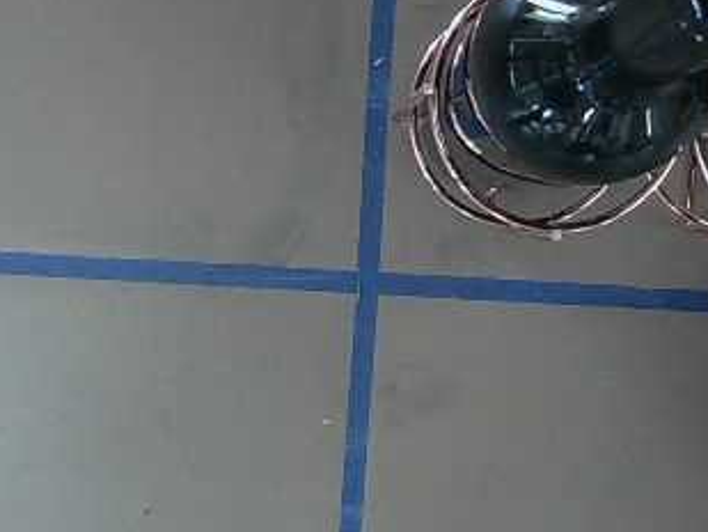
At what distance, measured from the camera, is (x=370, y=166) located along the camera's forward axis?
468 mm

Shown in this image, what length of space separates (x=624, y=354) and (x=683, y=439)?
1.88 inches

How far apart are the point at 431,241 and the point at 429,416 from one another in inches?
3.08

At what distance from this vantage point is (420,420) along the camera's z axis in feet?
1.562

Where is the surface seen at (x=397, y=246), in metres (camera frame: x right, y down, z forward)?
(0.019, -0.008, 0.471)

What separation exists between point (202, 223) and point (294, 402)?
90 millimetres

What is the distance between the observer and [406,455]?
1.565 feet

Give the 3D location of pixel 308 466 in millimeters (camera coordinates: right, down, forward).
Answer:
(-21, 91, 475)

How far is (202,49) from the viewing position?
0.461 metres

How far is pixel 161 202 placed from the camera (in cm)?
46.4

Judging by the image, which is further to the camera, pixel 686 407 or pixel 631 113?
pixel 686 407

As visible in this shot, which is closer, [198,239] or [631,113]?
[631,113]

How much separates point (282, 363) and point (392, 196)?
8.9 centimetres

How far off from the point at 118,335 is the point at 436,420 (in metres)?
0.148

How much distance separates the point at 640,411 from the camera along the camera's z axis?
48.1 centimetres

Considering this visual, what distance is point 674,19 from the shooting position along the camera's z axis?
0.222 m

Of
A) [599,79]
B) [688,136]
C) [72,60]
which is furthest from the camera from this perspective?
[72,60]

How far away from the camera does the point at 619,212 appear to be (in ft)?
1.403

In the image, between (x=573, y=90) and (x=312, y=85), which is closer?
(x=573, y=90)

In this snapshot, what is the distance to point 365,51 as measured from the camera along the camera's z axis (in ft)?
1.524

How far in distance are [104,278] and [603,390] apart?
0.229m

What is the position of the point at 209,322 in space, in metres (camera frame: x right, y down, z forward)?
(-0.064, 0.025, 0.469)

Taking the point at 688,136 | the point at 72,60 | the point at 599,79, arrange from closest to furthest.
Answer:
1. the point at 599,79
2. the point at 688,136
3. the point at 72,60
